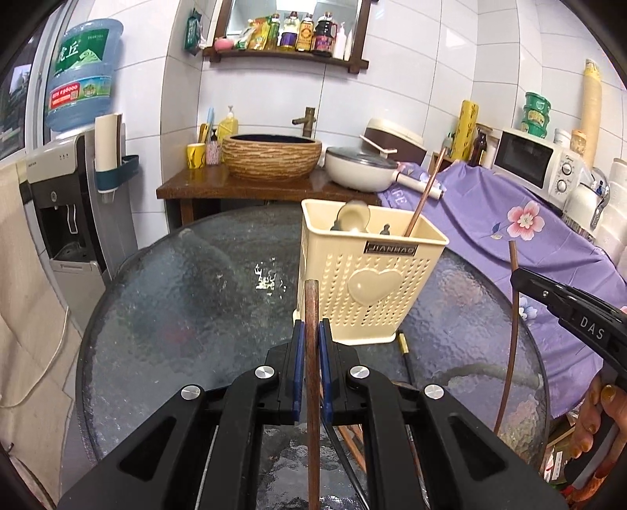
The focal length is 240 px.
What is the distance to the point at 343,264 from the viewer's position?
0.681 ft

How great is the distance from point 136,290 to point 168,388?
182 mm

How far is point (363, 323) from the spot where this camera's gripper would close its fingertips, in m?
0.152

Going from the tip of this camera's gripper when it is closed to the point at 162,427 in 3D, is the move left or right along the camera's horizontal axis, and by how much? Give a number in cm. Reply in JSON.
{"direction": "left", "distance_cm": 4.5}

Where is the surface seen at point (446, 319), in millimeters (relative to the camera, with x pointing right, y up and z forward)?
(219, -92, 345)

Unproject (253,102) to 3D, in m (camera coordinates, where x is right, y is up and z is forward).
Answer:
(-0.281, 0.756, 0.924)

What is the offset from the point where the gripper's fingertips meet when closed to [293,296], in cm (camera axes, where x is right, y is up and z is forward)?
(-2.8, -1.3, 21.9)

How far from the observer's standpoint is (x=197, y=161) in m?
0.890

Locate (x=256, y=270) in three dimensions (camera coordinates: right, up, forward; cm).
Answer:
(-9.3, -1.1, 38.7)

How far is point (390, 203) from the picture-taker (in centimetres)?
81.9

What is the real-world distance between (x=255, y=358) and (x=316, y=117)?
3.661ft

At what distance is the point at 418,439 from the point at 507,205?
0.999 meters

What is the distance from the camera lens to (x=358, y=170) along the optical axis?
29.77 inches

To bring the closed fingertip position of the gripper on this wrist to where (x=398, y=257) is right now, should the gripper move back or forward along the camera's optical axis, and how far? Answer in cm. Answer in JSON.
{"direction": "forward", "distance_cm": 8.1}

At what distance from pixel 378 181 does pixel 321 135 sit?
48.2 cm

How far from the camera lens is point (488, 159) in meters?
0.850

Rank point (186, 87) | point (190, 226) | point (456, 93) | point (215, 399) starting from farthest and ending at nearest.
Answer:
point (456, 93) → point (186, 87) → point (190, 226) → point (215, 399)

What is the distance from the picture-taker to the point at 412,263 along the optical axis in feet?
0.715

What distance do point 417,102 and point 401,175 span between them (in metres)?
0.633

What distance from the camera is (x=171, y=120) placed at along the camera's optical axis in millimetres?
663

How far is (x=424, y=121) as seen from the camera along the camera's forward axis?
3.454ft

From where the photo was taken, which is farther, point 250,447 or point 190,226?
point 190,226

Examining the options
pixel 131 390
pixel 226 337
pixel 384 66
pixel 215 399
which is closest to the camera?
pixel 215 399

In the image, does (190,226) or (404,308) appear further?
(190,226)

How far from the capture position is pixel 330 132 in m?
1.061

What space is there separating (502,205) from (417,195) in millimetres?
378

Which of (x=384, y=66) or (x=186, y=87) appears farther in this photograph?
(x=384, y=66)
